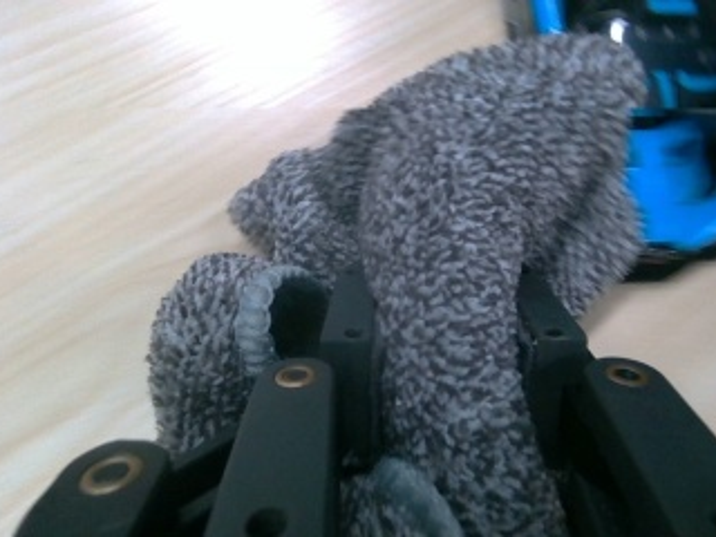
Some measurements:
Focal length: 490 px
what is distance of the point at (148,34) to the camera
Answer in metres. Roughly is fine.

0.17m

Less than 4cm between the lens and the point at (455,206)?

Nope

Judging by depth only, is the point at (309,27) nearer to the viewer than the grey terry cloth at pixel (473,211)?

Nope

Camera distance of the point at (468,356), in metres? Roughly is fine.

0.07m

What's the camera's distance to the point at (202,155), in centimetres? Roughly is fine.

15cm

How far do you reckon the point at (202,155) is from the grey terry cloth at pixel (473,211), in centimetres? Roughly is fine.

10cm

